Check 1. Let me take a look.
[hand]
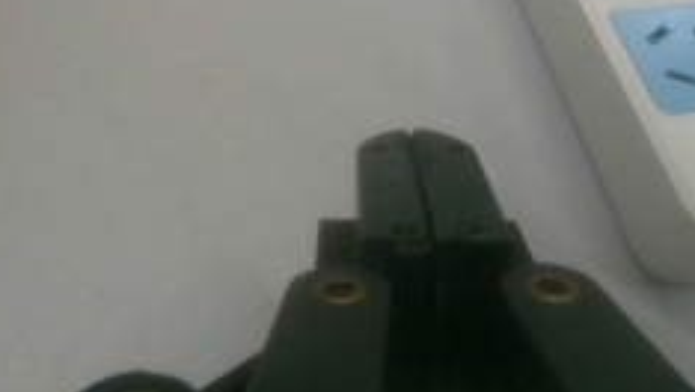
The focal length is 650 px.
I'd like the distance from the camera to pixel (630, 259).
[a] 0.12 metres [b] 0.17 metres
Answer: b
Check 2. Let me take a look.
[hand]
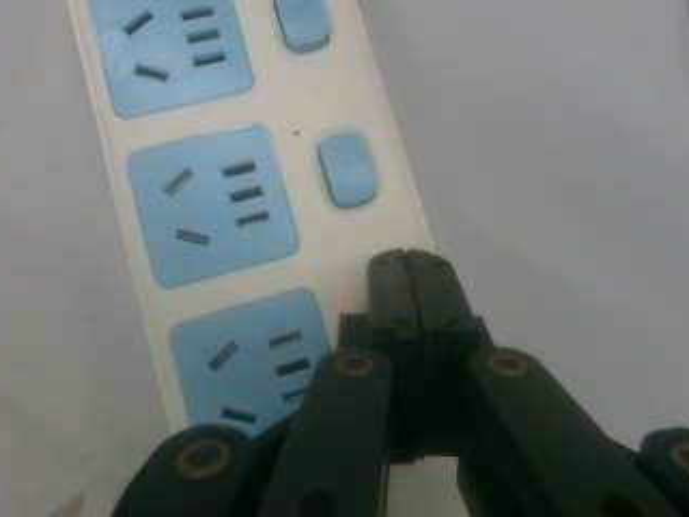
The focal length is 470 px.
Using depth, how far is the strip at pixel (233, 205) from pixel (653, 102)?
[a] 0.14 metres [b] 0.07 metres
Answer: a
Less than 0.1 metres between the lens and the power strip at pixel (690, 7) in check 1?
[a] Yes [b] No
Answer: b
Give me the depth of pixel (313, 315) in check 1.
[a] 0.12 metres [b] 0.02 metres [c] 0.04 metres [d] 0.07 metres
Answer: d
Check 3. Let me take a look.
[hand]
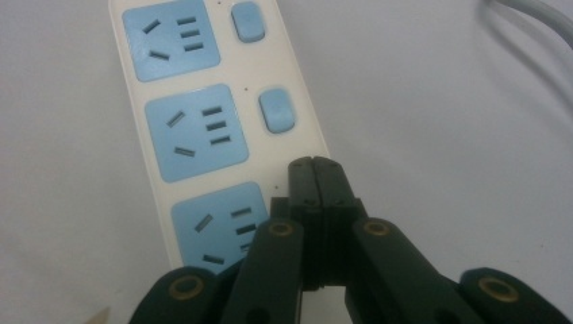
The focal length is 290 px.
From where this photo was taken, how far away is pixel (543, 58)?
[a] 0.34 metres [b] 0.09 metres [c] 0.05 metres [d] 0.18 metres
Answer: d
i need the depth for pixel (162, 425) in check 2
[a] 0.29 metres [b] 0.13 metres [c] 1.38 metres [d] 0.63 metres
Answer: b
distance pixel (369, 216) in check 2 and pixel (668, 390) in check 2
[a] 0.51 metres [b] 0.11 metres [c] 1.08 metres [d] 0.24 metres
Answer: b
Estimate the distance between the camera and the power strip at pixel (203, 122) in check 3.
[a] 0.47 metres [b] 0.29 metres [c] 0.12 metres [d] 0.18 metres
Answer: c
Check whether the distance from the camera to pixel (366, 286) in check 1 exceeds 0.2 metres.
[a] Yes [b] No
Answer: b
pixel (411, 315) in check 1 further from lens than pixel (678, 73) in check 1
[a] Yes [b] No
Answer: b
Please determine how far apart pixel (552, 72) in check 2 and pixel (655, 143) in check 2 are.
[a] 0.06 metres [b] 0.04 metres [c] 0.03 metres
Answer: b
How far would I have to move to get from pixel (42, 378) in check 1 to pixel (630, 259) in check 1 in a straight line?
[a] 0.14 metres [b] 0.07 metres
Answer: a
